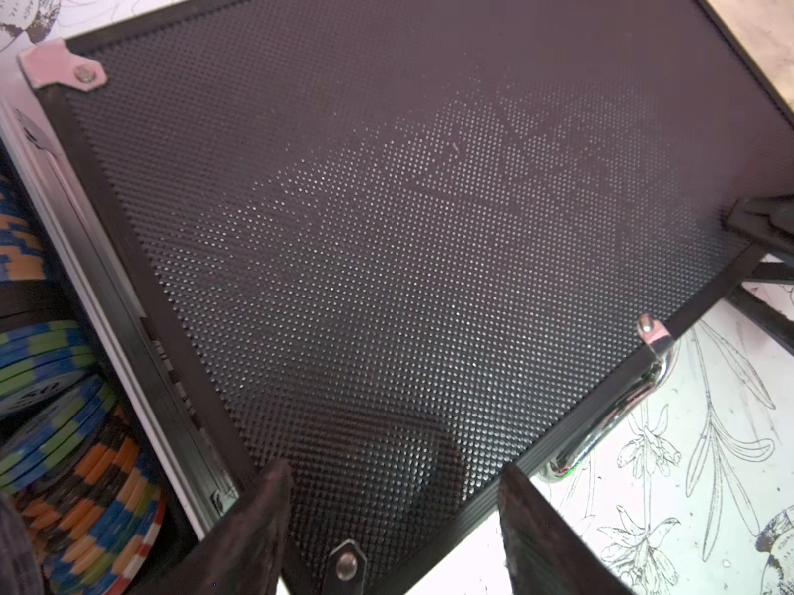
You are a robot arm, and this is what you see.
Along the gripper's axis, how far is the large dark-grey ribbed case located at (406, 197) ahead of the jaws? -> around 0.062 m
